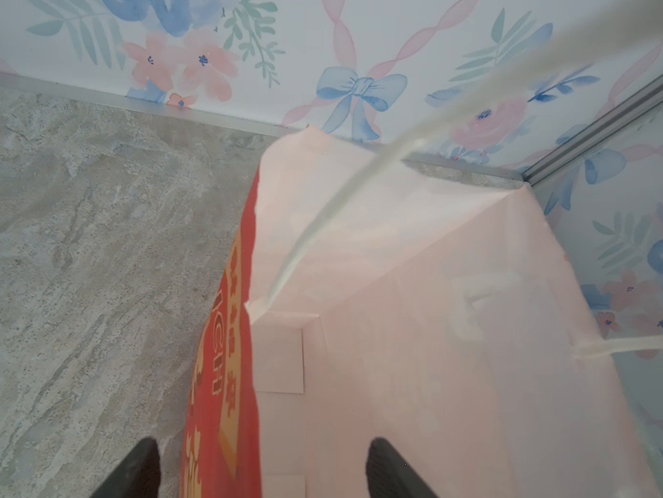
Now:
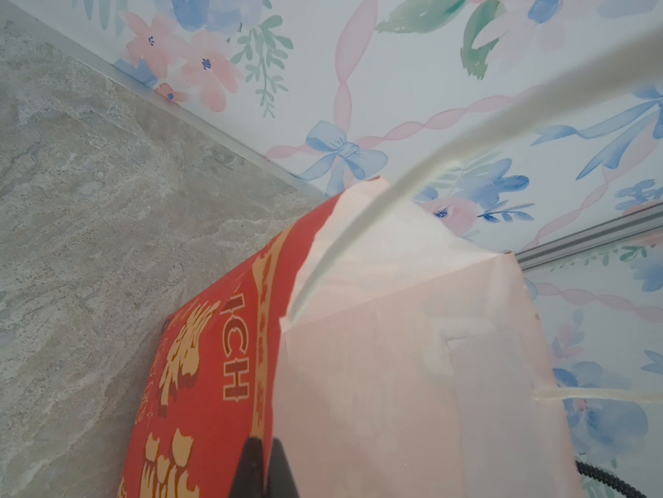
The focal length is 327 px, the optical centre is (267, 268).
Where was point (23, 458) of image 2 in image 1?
[154, 437]
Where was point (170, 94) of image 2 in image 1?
[180, 102]
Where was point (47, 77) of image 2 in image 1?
[79, 129]
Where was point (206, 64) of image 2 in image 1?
[203, 60]
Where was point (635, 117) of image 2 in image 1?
out of view
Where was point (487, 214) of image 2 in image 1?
[539, 94]
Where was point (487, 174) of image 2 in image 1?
[526, 51]
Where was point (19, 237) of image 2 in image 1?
[99, 269]
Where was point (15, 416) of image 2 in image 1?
[139, 407]
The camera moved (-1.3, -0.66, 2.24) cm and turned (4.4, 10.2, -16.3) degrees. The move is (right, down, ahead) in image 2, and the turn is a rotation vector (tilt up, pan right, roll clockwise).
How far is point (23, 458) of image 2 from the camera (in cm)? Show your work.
In image 1: (154, 437)
Lens distortion: small, but non-square pixels can throw off triangulation
Depth by eye: about 24.1 cm
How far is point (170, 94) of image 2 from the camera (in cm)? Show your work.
In image 1: (180, 102)
Lens distortion: small, but non-square pixels can throw off triangulation
Depth by eye: about 43.9 cm
